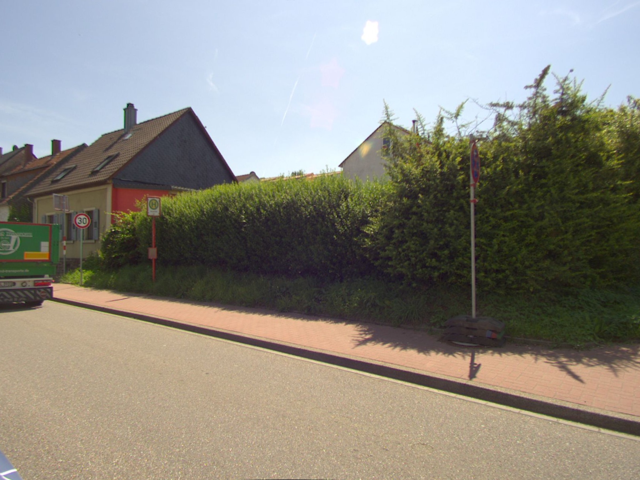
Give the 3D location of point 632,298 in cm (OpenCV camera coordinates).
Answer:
(540, 99, 733)

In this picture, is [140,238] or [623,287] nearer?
[623,287]

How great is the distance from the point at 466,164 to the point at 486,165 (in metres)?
0.38

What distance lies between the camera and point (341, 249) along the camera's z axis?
8677mm

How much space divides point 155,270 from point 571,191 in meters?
11.1

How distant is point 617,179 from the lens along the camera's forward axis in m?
7.31

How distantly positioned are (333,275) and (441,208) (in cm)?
300

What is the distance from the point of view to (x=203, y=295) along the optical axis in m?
10.4

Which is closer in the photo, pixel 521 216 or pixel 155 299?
pixel 521 216

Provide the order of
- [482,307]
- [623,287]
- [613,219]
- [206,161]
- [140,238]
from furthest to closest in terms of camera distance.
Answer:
[206,161] > [140,238] > [623,287] > [613,219] > [482,307]

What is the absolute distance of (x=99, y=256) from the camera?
16.2 m

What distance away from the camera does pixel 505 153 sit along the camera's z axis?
7.10 meters

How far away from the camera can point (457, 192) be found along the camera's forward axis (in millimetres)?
7002

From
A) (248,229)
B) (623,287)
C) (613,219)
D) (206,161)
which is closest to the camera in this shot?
(613,219)

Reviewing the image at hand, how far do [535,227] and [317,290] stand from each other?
13.7 feet

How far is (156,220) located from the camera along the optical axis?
1311 cm

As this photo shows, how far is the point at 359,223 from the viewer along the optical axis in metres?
8.53

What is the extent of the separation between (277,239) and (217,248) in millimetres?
2408

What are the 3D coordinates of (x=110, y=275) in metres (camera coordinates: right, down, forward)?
(-7.92, 1.31, 14.53)

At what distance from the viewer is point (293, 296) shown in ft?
28.8

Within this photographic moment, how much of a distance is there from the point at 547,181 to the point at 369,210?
3.17 metres

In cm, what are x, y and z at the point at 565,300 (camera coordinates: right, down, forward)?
(407, 99, 698)
